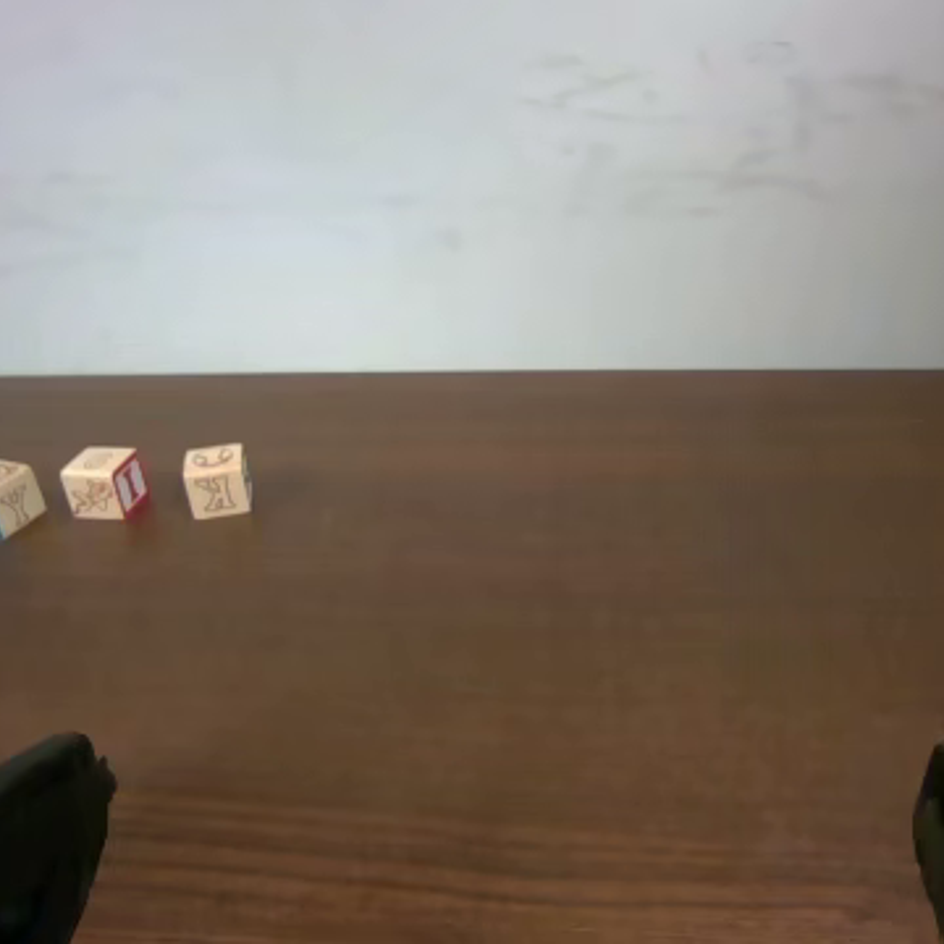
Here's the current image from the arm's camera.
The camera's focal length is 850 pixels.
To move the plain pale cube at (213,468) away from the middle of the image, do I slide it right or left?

Left.

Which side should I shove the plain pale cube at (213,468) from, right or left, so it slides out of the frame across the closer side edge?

Right.

